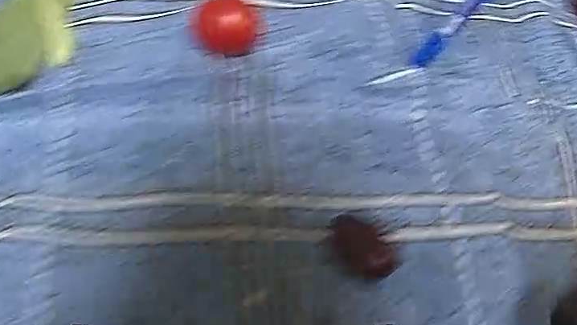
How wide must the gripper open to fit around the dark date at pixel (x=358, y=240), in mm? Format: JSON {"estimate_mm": 19}
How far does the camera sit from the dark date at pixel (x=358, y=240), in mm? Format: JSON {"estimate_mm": 167}
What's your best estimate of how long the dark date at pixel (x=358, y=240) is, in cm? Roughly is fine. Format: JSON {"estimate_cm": 3}
